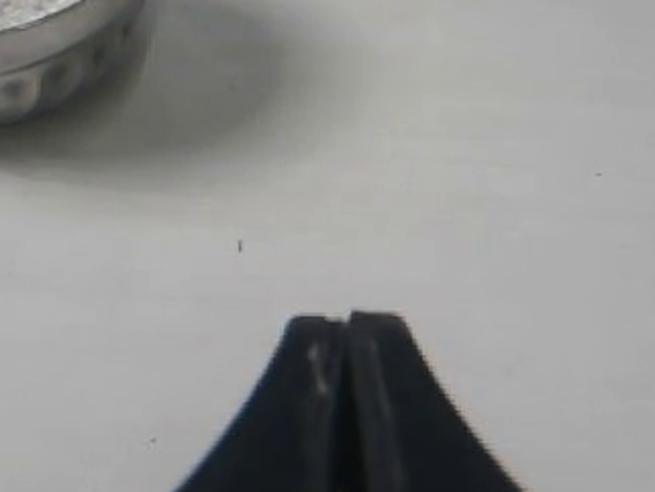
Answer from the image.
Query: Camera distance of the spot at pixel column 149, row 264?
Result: about 35.6 cm
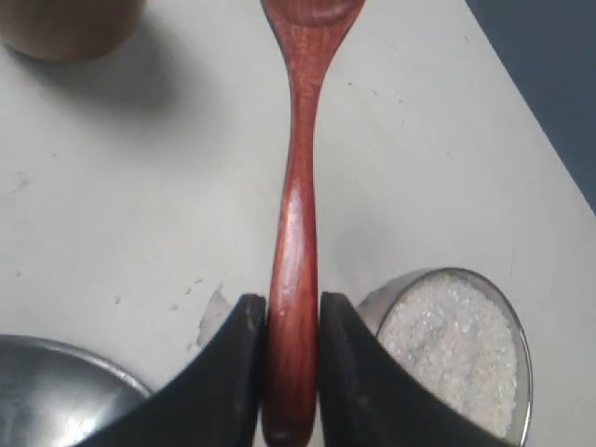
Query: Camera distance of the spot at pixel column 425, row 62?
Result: about 38.2 cm
